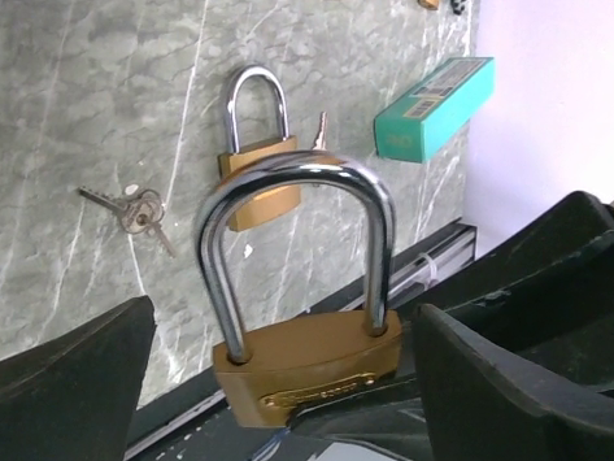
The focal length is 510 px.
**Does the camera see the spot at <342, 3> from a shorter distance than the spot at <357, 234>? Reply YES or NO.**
YES.

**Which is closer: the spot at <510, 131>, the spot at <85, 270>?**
The spot at <85, 270>.

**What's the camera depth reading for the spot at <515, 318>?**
0.177 meters.

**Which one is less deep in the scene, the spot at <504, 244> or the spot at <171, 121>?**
The spot at <504, 244>.

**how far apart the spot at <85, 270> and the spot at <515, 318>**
0.206 meters.

